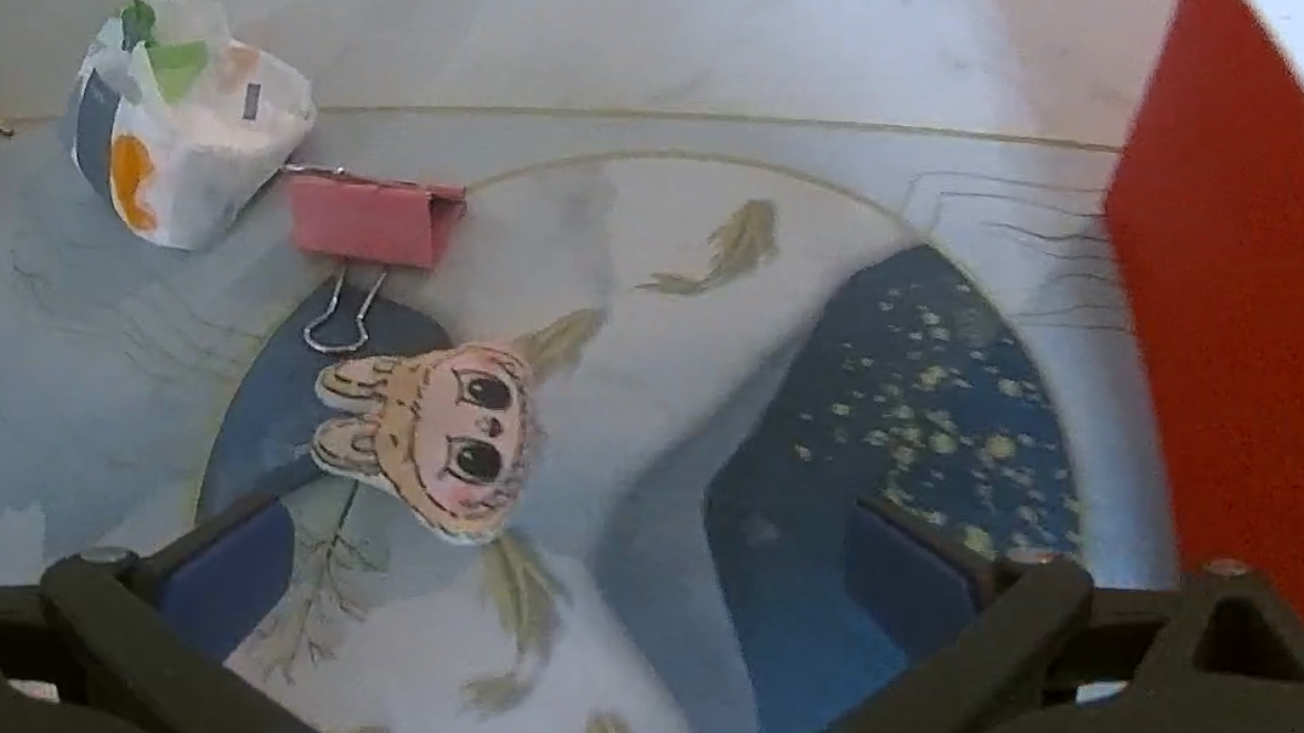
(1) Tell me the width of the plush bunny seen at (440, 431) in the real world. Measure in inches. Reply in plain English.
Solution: Side to side, the width of the plush bunny seen at (440, 431) is about 2.2 inches.
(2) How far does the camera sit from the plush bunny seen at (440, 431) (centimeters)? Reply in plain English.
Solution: Relative to the camera, the plush bunny seen at (440, 431) sits at a depth of 22.1 centimeters.
